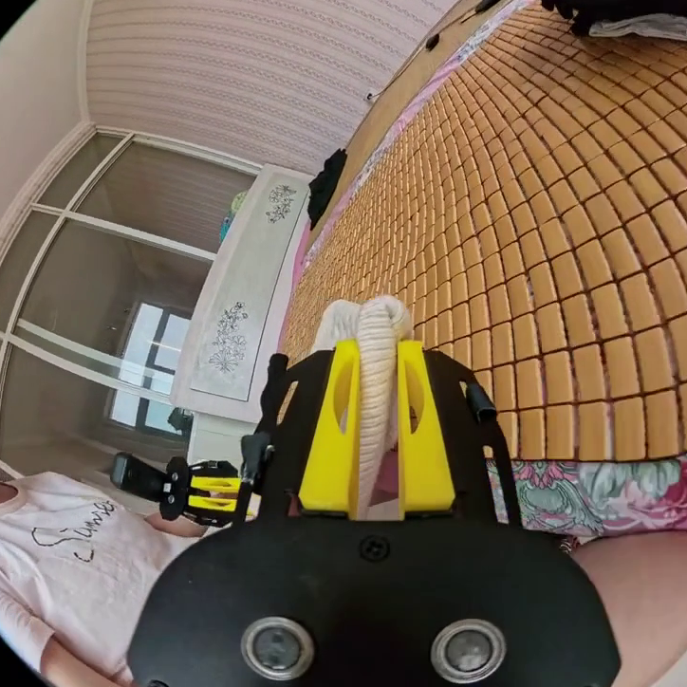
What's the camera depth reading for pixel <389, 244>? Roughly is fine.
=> approximately 0.6 m
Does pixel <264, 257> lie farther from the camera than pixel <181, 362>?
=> yes
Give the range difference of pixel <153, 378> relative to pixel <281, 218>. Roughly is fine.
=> approximately -0.4 m
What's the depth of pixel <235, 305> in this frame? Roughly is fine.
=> approximately 1.7 m
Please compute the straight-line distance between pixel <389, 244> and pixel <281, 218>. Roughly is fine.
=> approximately 1.7 m
